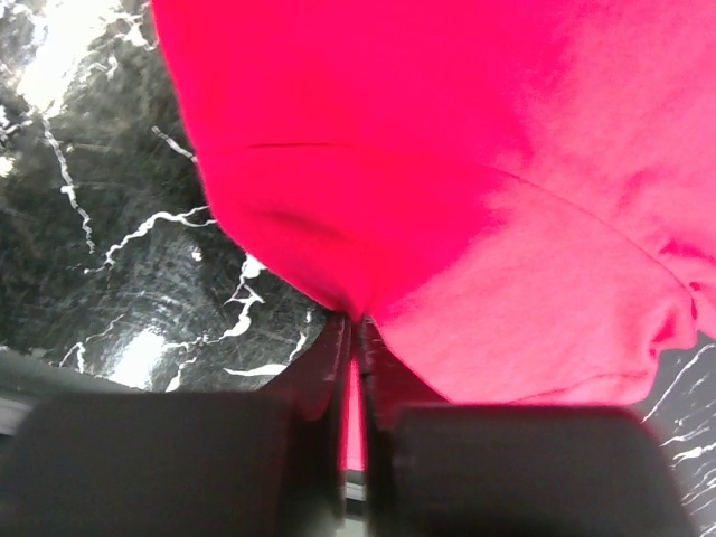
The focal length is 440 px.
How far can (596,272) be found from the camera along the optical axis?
164 millimetres

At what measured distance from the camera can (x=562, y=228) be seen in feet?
0.494

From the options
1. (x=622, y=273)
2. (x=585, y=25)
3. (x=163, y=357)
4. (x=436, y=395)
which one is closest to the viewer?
(x=436, y=395)

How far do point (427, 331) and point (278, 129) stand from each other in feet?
0.296

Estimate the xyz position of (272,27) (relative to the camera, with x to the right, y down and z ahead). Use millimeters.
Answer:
(-20, -56, 99)

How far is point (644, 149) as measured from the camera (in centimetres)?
14.1

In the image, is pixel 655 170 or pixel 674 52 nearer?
pixel 674 52

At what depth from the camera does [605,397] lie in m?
0.210

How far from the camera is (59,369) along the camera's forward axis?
135mm

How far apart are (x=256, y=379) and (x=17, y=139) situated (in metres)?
0.099

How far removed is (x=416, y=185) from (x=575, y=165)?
5.3cm

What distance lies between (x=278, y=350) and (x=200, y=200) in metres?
0.060

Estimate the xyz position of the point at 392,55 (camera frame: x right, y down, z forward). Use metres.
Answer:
(0.008, -0.054, 0.108)

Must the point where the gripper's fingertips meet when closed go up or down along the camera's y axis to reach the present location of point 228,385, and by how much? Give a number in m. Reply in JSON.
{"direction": "down", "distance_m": 0.021}

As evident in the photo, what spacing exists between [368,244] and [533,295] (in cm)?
7.1

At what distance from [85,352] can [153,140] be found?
7.2cm

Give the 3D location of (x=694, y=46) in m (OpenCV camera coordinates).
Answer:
(0.097, -0.066, 0.126)

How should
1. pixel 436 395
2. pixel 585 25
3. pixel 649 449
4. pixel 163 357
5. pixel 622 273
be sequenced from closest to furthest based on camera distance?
1. pixel 649 449
2. pixel 436 395
3. pixel 585 25
4. pixel 163 357
5. pixel 622 273

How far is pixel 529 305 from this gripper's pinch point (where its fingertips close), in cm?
7.0

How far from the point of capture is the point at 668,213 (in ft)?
0.512

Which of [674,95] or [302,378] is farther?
[674,95]

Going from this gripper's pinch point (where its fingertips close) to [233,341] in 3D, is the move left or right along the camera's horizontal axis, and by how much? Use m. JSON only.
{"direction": "left", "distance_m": 0.040}

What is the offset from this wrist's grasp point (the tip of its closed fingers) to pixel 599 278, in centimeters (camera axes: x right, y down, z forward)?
(9.3, -1.7, 1.6)

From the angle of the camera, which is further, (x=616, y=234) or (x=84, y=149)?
(x=616, y=234)

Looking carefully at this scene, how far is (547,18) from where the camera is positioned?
4.38 inches

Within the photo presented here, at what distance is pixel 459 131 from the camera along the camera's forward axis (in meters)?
0.124

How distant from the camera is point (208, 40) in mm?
98
